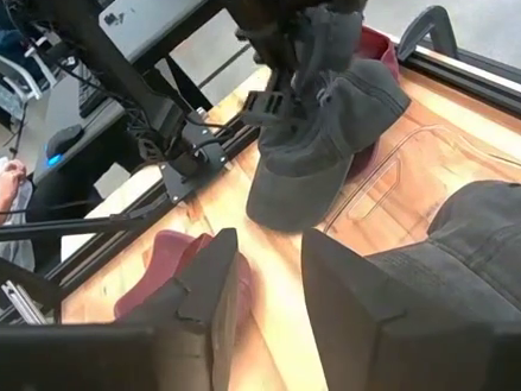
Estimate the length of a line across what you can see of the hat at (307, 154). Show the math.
Physical span ≈ 25.8 cm
Opposite edges: (257, 221), (378, 61)
Span in the image = sqrt((378 - 257)^2 + (221 - 61)^2) = 201 px
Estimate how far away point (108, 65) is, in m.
0.515
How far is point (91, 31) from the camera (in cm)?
48.7
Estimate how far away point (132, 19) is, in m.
1.046
